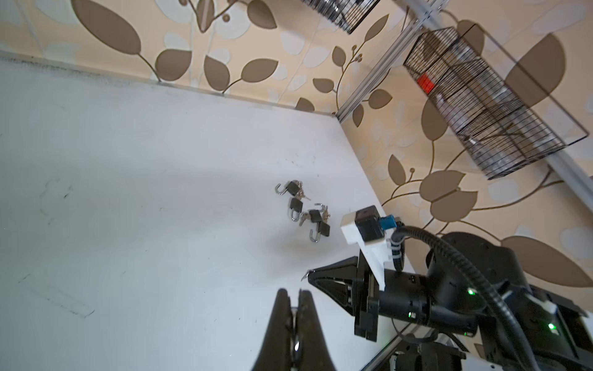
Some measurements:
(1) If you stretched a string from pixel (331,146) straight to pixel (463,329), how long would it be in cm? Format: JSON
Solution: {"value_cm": 60.7}
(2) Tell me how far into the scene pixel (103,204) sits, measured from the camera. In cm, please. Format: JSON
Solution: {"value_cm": 34.3}
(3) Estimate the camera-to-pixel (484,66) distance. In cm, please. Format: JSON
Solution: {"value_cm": 52.9}
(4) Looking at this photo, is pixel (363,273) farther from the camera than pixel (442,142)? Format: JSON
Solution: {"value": false}
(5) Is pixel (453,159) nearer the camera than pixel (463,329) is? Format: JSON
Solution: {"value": false}
